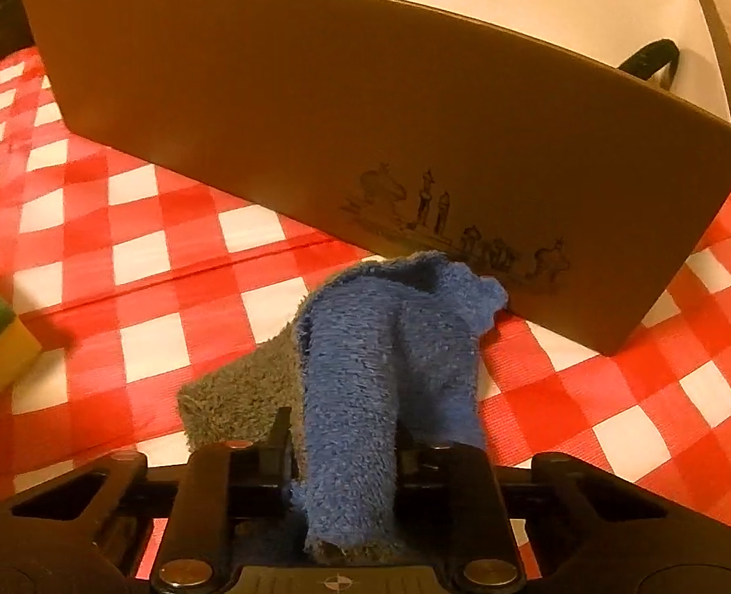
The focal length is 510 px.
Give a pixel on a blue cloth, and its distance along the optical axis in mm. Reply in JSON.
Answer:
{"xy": [379, 346], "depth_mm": 124}

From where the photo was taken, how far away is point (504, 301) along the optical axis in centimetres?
20.2

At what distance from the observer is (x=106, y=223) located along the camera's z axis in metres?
0.238

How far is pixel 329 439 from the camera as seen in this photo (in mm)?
103

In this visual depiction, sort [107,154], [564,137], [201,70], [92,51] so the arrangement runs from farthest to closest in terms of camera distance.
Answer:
1. [107,154]
2. [92,51]
3. [201,70]
4. [564,137]

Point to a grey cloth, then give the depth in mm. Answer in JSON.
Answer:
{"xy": [234, 394], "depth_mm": 153}

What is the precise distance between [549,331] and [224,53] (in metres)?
0.173

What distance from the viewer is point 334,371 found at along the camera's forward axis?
0.117 metres

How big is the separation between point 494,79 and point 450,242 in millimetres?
75

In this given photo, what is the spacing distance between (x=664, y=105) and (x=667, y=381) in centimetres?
12.8

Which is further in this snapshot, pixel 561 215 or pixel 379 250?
pixel 379 250

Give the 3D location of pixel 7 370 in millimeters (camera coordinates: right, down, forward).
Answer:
(-145, 30, 175)

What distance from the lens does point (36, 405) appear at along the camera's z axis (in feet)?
0.586

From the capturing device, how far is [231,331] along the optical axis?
0.672 ft

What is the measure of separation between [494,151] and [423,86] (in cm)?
3.1

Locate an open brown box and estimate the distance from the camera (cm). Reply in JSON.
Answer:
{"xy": [339, 108], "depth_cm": 17.8}

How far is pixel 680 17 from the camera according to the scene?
0.256m

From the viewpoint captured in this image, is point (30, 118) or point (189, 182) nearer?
point (189, 182)

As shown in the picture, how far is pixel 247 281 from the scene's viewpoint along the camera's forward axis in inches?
8.69

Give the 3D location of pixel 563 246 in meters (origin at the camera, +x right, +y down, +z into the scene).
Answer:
(0.070, -0.018, 0.175)
